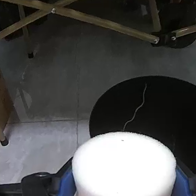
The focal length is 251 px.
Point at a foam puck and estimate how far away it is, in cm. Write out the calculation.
Pixel: (124, 179)
Opposite edges: (74, 181), (174, 181)
Apparent size = 174 − 74 = 100 px
Real size ≈ 4.9 cm
Distance = focal length × real size / apparent size = 251 × 4.9 / 100 = 12.3 cm
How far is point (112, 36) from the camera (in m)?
1.067
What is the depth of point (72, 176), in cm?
11.8
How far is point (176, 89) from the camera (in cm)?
45.0
